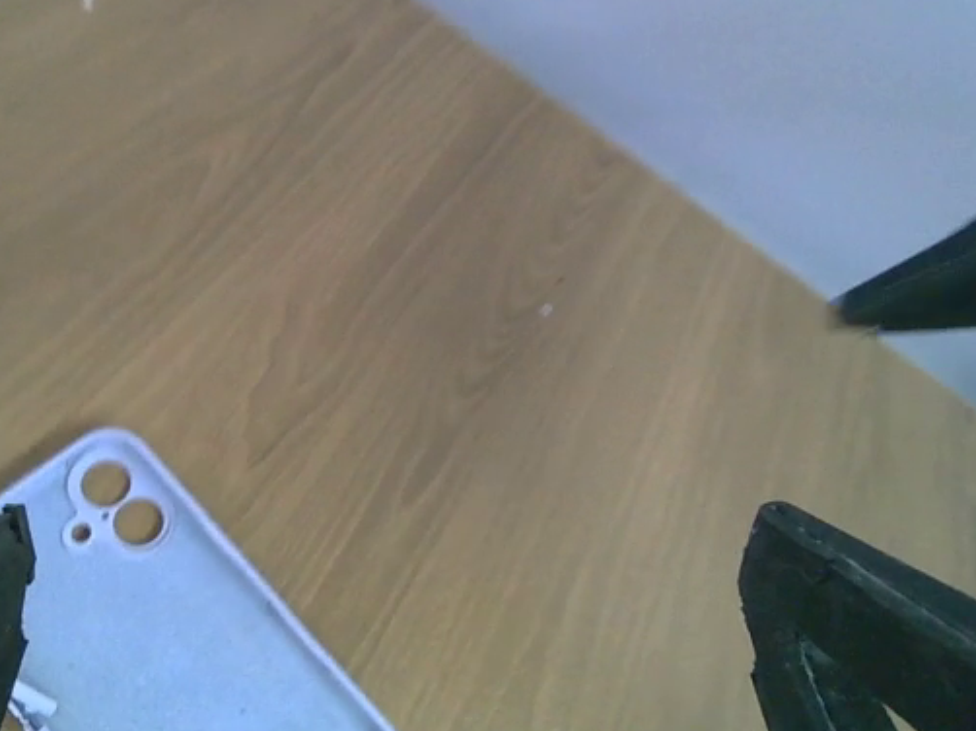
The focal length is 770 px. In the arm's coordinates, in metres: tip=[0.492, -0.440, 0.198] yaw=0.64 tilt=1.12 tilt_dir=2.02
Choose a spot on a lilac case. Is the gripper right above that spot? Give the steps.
Lilac case: at (175, 636)
Where the gripper would land: (176, 723)
Error right in the picture ≈ -0.004 m
Error up in the picture ≈ 0.024 m
Picture right, in the arm's axes = (cos(yaw), sin(yaw)) = (cos(0.64), sin(0.64)) = (0.802, 0.597)
Picture up, in the arm's axes = (-sin(yaw), cos(yaw)) = (-0.597, 0.802)
Move = error right × picture right + error up × picture up = -0.004 × (0.802, 0.597) + 0.024 × (-0.597, 0.802) = (-0.018, 0.017) m
Target = tip + move = (0.492, -0.440) + (-0.018, 0.017) = (0.474, -0.423) m
Length of the move = √((-0.018)² + 0.017²) = 0.025 m
Lined up (within 0.02 m)? 0.025 ≥ 0.02, so no
